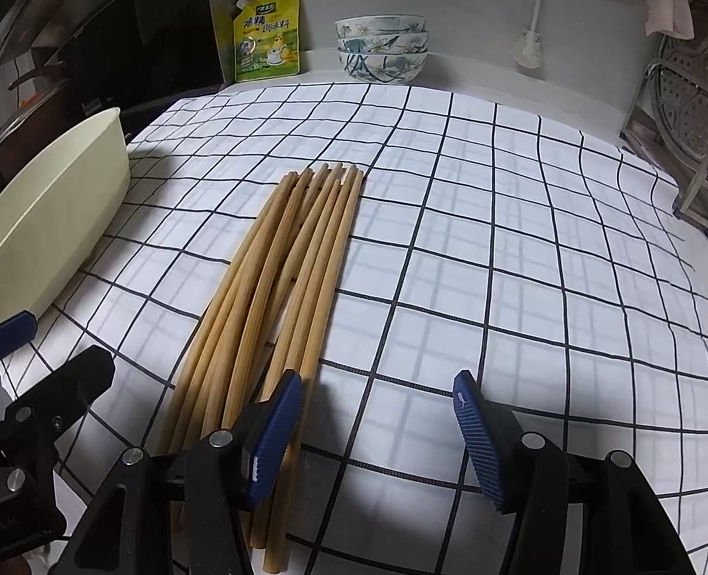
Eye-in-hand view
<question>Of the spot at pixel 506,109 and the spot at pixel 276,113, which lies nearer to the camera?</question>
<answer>the spot at pixel 506,109</answer>
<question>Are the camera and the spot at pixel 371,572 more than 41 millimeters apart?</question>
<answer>yes</answer>
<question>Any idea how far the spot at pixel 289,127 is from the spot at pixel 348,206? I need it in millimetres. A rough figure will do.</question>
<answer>approximately 153 millimeters</answer>
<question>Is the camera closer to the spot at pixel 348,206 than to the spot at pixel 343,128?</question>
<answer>yes</answer>
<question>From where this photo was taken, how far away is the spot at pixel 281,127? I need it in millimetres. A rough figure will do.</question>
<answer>approximately 284 millimeters</answer>
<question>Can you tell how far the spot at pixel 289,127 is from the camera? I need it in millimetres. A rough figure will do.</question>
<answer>approximately 282 millimeters</answer>
